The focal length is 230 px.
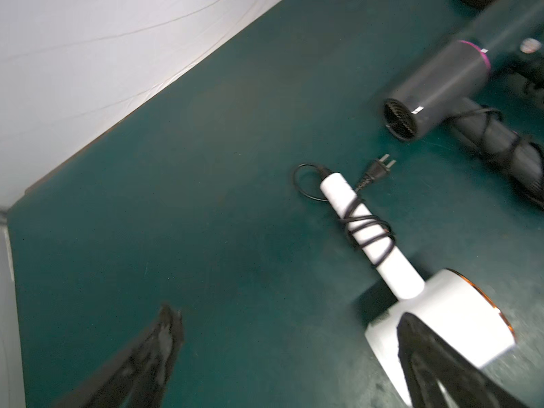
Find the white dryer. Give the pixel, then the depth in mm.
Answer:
(441, 318), 213 mm

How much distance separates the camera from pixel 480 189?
276mm

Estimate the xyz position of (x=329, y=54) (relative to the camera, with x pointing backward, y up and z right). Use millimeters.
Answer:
(-411, 260, 109)

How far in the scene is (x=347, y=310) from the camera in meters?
0.288

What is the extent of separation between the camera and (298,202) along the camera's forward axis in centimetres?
34.9

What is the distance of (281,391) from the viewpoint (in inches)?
11.34

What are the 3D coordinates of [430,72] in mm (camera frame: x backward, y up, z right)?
(-274, 157, 203)

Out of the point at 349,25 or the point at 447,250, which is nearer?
the point at 447,250

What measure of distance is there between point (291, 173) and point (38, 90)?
440 mm

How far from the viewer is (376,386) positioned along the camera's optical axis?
0.849 feet

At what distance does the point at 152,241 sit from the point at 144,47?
1.117 feet

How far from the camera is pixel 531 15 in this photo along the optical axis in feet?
0.836

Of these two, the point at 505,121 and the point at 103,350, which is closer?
the point at 505,121

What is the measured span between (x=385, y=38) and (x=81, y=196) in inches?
25.92

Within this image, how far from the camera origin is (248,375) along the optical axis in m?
0.305

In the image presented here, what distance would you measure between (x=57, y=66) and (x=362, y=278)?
0.567 m

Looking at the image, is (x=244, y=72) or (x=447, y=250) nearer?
(x=447, y=250)

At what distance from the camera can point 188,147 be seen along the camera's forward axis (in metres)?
0.449
